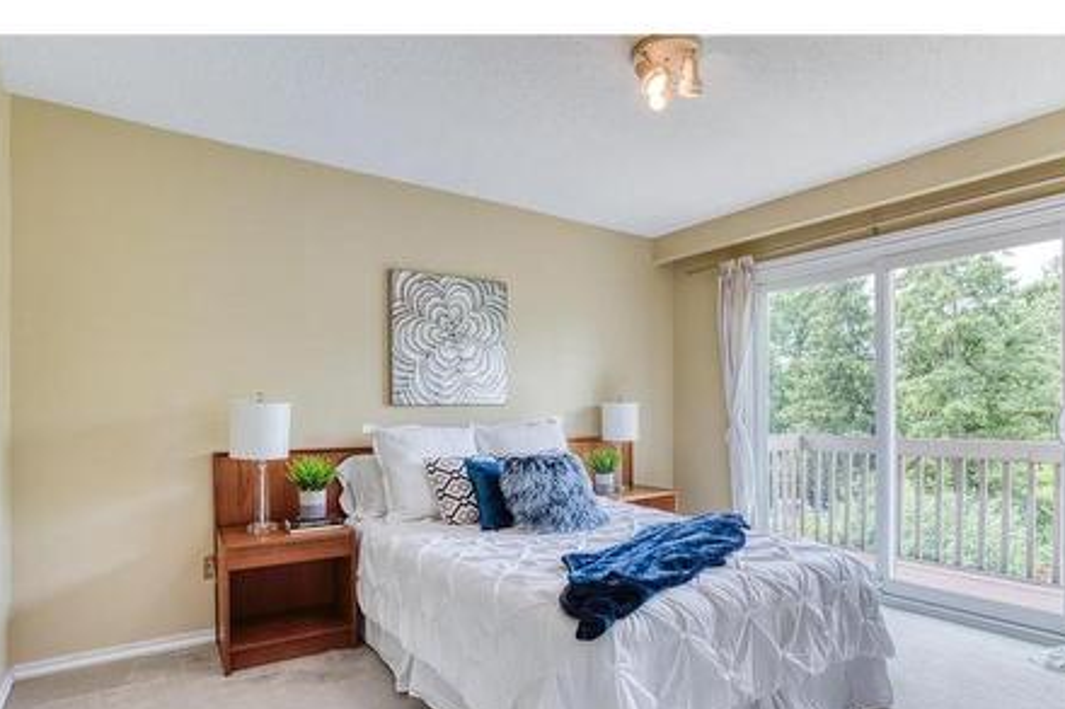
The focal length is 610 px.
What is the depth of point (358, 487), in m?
3.213
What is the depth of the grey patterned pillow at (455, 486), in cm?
297.1
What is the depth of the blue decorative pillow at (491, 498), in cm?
285.0
